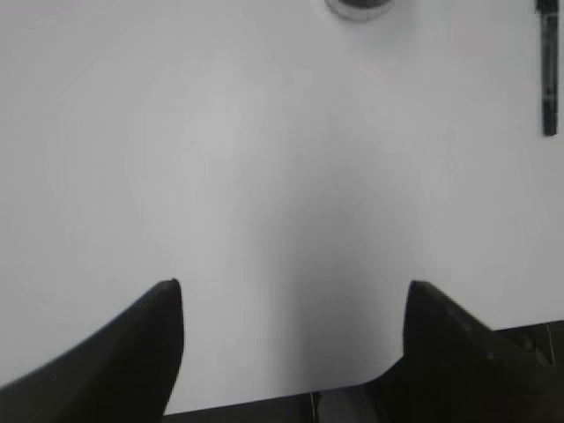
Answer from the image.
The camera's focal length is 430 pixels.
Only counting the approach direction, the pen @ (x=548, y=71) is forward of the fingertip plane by 250 mm.
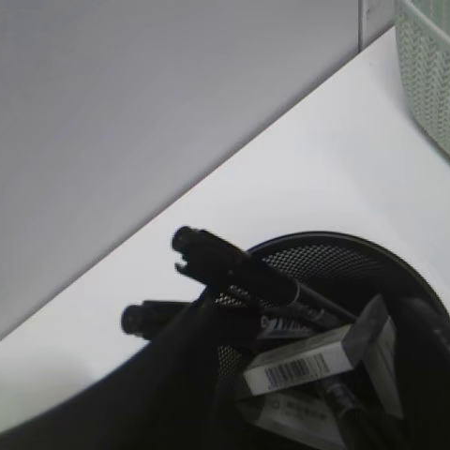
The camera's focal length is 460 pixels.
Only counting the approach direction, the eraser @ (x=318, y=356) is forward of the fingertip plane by 14 mm.
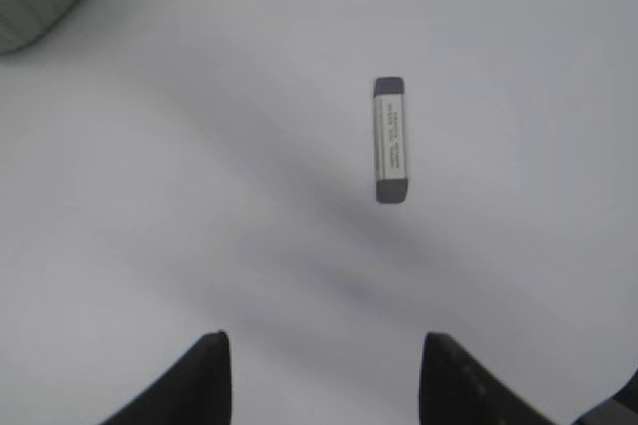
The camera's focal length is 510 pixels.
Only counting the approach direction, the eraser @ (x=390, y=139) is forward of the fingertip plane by 173 mm.
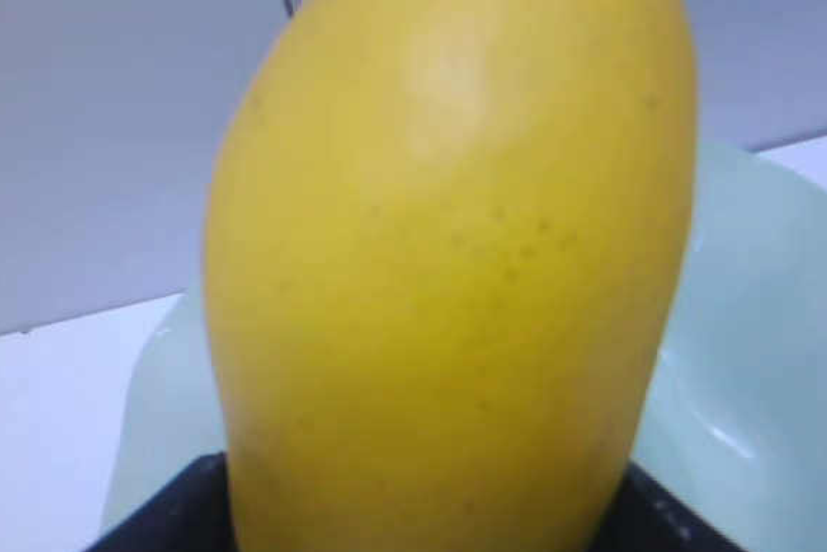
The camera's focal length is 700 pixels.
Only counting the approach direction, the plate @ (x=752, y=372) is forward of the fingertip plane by 89 mm.
